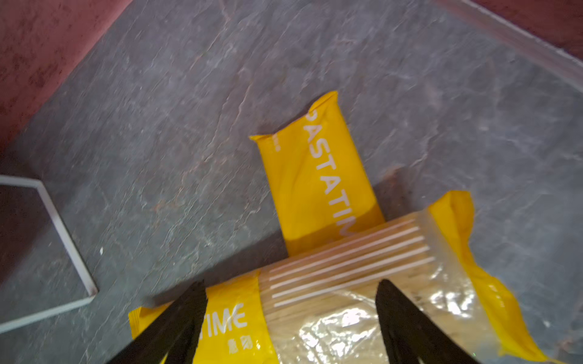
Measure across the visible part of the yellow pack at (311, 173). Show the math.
Actual size ≈ 8.2 cm
Edge pixels: (270, 189), (359, 156)
Apparent size = √((359 − 270)² + (189 − 156)²) = 95 px
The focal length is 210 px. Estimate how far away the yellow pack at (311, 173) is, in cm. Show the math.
Depth = focal length × actual size ÷ apparent size = 210 × 8.2 ÷ 95 = 18.1 cm
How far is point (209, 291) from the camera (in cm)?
17.8
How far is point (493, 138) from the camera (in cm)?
16.5
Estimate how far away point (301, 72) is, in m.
0.223
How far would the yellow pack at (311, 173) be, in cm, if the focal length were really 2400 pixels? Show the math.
Depth = focal length × actual size ÷ apparent size = 2400 × 8.2 ÷ 95 = 207.2 cm
